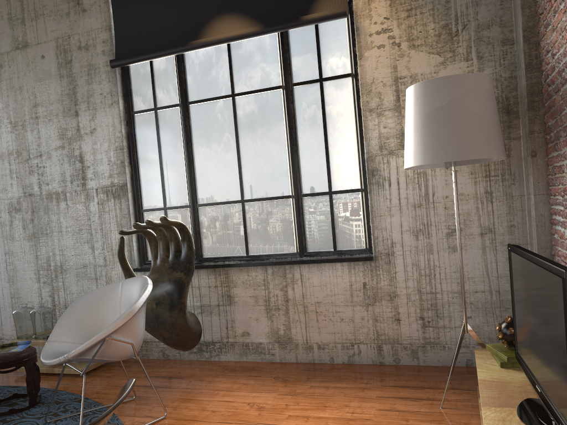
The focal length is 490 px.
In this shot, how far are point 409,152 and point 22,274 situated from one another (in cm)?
465

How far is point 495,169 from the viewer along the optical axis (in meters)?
3.97

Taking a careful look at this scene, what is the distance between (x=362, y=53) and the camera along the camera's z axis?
14.0ft

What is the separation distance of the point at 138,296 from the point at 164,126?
2.07 meters

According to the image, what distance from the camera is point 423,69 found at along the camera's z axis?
410 centimetres

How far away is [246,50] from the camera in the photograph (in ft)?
15.5

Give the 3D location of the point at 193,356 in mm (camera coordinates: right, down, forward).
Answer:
(-920, 1313, 5020)

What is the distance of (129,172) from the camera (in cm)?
519

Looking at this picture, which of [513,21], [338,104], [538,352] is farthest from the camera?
[338,104]

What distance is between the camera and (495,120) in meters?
3.27

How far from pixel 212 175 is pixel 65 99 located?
6.31ft

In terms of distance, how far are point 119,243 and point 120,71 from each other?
6.38ft

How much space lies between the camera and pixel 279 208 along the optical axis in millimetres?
4719

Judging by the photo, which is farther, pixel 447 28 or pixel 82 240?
pixel 82 240

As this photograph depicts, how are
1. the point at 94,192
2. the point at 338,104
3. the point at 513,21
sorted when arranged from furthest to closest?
the point at 94,192
the point at 338,104
the point at 513,21

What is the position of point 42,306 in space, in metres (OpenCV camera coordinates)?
(-2.46, 0.80, 5.00)

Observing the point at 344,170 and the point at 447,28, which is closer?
the point at 447,28

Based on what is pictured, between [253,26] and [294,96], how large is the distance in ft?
2.40

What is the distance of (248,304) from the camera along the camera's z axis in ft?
15.7

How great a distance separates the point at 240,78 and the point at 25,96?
2.60 m

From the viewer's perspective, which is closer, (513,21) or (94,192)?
(513,21)

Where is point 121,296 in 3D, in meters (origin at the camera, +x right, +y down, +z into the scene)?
(-1.28, 0.54, 3.89)

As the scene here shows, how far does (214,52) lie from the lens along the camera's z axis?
15.9 ft
